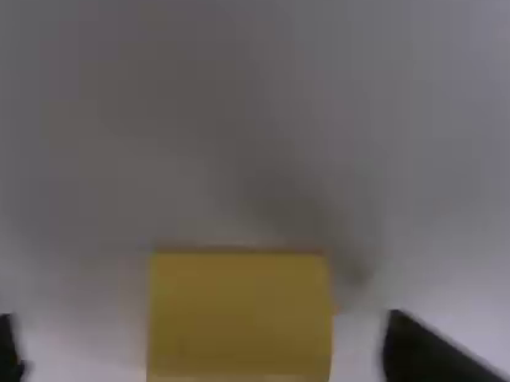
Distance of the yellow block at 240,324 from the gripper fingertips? 1.6 cm, roughly.
